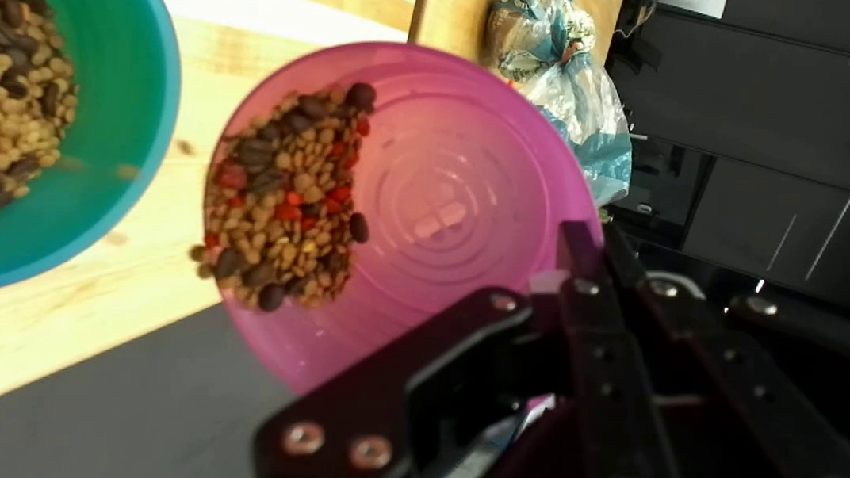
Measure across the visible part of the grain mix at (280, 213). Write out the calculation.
Actual span ≈ 6.3 cm
Edges: (276, 307), (286, 98)
Span in the image = √((286 − 276)² + (307 − 98)²) = 209 px
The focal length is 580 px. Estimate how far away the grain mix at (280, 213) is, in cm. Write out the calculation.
Distance = focal length × actual span ÷ span in the image = 580 × 6.3 ÷ 209 = 17.5 cm
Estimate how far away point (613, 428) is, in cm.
7.7
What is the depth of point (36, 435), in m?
0.27
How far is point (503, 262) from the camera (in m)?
0.19
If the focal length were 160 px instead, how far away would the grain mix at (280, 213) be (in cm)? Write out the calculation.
Distance = focal length × actual span ÷ span in the image = 160 × 6.3 ÷ 209 = 4.8 cm
